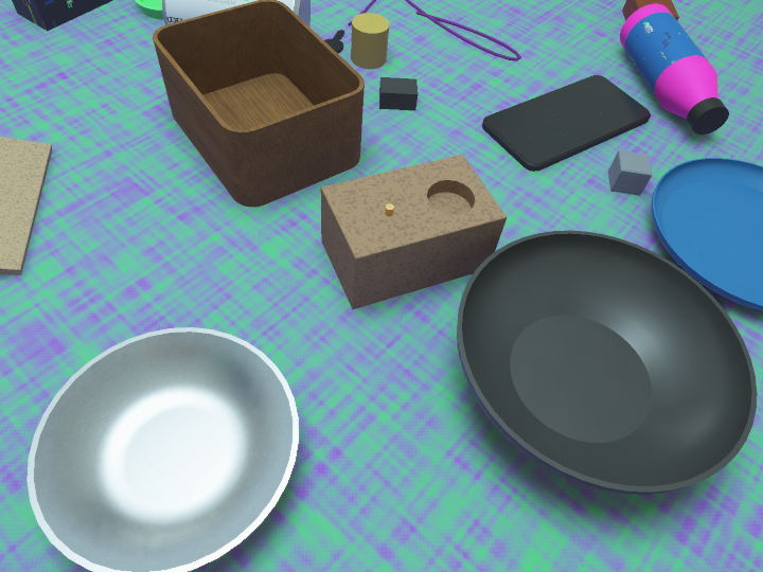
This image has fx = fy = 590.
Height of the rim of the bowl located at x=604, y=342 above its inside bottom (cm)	4.0
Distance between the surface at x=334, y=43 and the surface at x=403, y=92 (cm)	11.3
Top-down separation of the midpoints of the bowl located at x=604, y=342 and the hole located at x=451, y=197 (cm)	13.4
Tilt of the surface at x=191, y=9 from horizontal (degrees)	64
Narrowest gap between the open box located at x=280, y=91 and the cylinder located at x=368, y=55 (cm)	6.6
